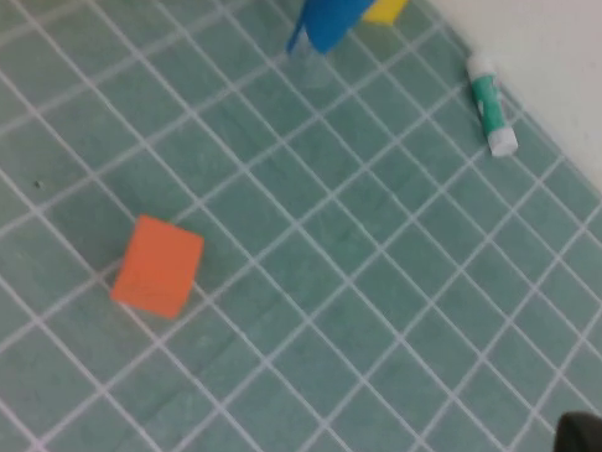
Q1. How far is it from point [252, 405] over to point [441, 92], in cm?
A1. 31.9 cm.

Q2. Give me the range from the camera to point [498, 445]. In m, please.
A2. 0.475 m.

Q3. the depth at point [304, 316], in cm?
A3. 45.7 cm.

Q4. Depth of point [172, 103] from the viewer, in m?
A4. 0.488 m.

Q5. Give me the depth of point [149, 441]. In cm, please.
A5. 38.1 cm.

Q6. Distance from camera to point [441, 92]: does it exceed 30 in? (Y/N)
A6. N.

